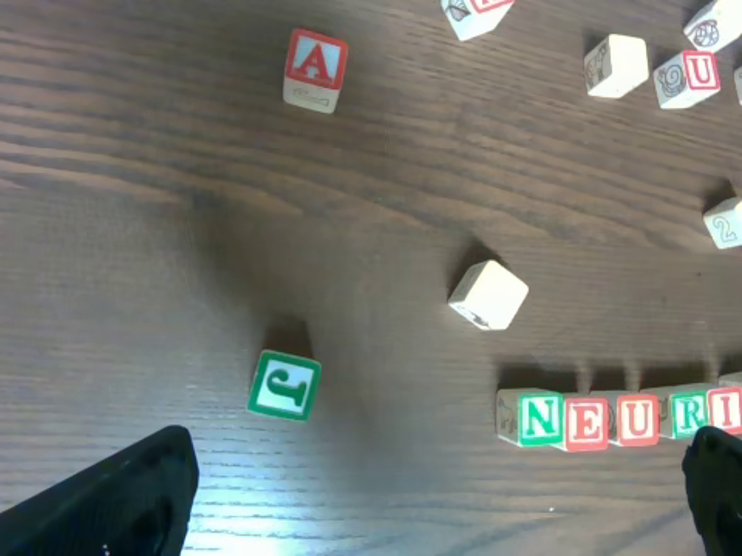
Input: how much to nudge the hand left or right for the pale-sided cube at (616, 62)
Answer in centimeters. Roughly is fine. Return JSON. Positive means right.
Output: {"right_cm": 12}
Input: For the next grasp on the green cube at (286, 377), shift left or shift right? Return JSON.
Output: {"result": "left"}
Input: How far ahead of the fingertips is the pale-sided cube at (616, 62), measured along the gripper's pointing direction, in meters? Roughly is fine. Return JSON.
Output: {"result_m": 0.29}
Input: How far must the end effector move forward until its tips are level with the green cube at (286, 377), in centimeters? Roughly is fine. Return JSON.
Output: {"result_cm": 13}
